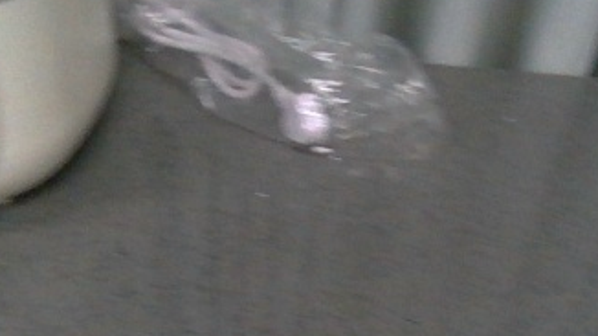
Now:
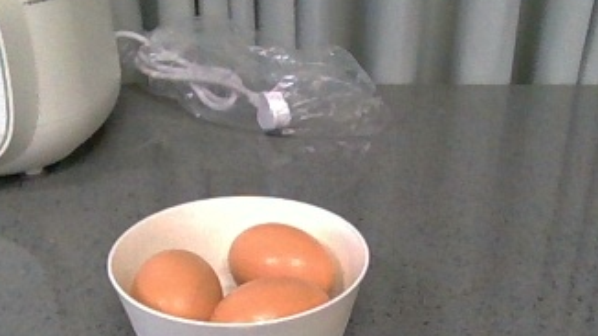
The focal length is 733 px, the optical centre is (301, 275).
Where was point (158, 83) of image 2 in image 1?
[162, 53]
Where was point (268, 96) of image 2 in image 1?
[299, 101]
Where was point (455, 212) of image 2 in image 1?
[532, 312]
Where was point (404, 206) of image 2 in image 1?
[467, 296]
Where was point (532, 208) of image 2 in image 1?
out of view
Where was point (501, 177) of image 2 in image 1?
[587, 247]
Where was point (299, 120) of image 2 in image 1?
[335, 137]
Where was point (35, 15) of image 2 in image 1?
out of view
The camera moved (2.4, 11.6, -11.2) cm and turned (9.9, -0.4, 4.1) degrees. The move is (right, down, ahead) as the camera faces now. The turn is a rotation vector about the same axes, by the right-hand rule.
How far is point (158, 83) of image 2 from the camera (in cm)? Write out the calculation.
Match in image 1: (162, 53)
Lens distortion: small
With the camera's turn undone = (162, 53) rotated by (-9.9, 0.4, -4.1) degrees = (162, 196)
Parallax in y = 196 − 83 = 113 px
Pixels from centre = 196 − 275 = -79 px
Depth = (focal length × move down − pixels from centre × move ahead) ÷ parallax = (733 × 11.6 − (-79) × (-11.2)) ÷ 113 = (8502.8 − 884.8) ÷ 113 = 7618 ÷ 113 = 67.4 cm
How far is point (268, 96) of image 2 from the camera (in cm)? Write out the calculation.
Match in image 1: (299, 101)
Lens distortion: small
With the camera's turn undone = (299, 101) rotated by (-9.9, 0.4, -4.1) degrees = (296, 231)
Parallax in y = 231 − 96 = 135 px
Pixels from centre = 231 − 275 = -44 px
Depth = (focal length × move down − pixels from centre × move ahead) ÷ parallax = (733 × 11.6 − (-44) × (-11.2)) ÷ 135 = (8502.8 − 492.8) ÷ 135 = 8010 ÷ 135 = 59.3 cm
